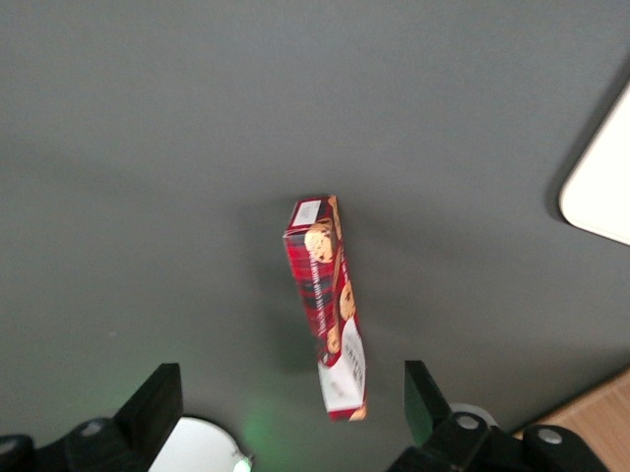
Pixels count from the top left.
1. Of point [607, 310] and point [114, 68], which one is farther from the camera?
The more distant is point [607, 310].
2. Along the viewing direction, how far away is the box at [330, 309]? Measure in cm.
The depth is 35.1 centimeters.
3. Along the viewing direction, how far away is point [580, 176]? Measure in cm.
I'd estimate 37.8 centimeters.
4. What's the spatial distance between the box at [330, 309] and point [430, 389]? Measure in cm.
The distance is about 23.2 centimeters.
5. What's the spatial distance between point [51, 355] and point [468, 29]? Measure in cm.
About 61.9 centimeters, straight-line.
